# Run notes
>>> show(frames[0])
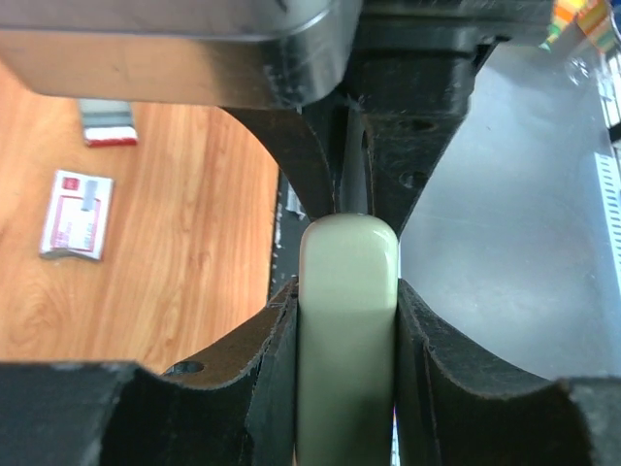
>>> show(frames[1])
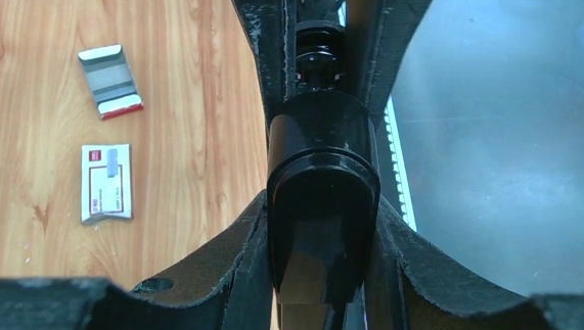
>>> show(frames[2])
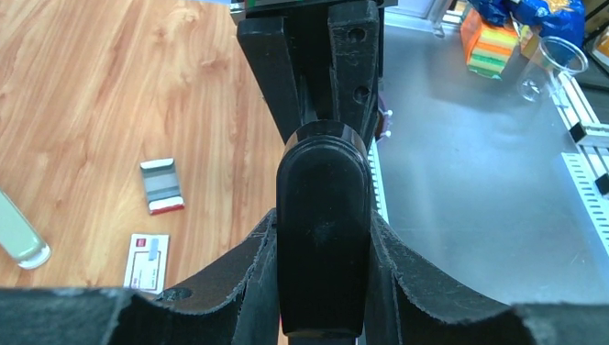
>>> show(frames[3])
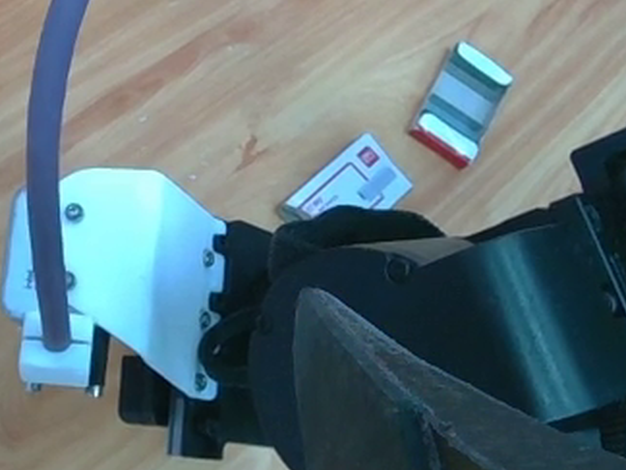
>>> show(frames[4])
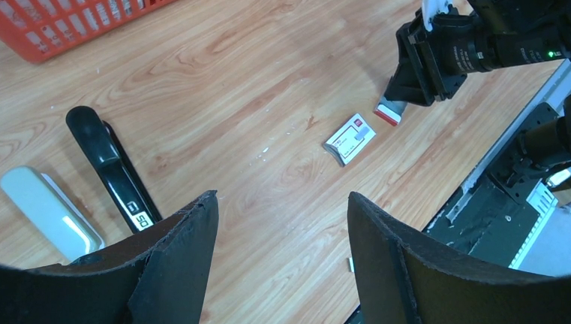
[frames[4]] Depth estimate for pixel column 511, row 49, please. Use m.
approximately 0.295 meters
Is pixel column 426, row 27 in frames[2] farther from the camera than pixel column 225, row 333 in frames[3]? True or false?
true
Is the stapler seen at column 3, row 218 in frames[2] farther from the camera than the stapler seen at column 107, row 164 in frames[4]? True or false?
true
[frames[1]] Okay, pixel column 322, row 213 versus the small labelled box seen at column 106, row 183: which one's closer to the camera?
pixel column 322, row 213
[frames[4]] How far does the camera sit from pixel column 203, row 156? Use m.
approximately 0.383 meters
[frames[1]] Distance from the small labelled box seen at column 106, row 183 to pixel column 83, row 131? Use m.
approximately 0.060 meters
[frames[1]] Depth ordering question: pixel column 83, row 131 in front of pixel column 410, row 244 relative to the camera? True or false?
false
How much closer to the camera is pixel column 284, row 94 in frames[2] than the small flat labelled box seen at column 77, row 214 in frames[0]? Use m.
0.137 meters
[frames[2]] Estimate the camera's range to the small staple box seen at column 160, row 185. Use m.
approximately 0.487 meters
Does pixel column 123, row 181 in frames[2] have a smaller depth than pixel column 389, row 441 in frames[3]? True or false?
false
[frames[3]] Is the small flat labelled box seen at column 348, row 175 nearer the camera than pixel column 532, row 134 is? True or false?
true
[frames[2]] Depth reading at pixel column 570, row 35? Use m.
approximately 0.680 meters
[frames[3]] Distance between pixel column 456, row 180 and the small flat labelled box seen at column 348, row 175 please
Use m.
approximately 0.074 meters
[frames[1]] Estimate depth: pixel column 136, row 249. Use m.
approximately 0.388 meters
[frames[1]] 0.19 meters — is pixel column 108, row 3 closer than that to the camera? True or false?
false
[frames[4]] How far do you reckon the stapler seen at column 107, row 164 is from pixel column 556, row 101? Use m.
approximately 0.702 meters
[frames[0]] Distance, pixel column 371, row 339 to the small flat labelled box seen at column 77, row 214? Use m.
approximately 0.300 meters
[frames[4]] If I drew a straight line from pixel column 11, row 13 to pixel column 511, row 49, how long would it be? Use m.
approximately 0.452 meters
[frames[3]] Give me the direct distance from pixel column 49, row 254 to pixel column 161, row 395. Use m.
approximately 0.088 meters
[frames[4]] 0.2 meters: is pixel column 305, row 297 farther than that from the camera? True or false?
true
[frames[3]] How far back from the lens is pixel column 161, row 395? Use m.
approximately 0.268 meters
